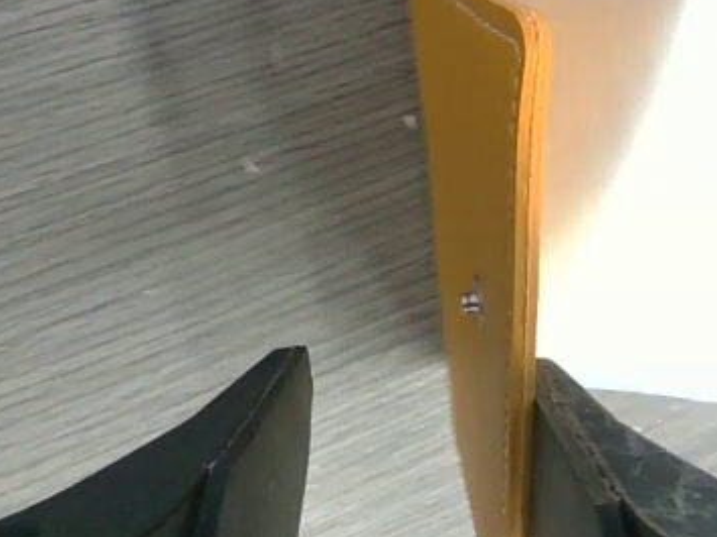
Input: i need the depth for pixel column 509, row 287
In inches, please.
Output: 5.0 inches
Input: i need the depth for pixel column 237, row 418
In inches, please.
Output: 4.3 inches
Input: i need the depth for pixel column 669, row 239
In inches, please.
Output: 6.6 inches
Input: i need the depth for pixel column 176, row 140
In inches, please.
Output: 6.6 inches
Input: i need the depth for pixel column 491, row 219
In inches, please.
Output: 5.2 inches
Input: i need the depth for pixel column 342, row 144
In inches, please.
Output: 7.1 inches
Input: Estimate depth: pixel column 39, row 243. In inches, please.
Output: 6.6 inches
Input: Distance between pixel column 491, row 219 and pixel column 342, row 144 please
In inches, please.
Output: 2.2 inches
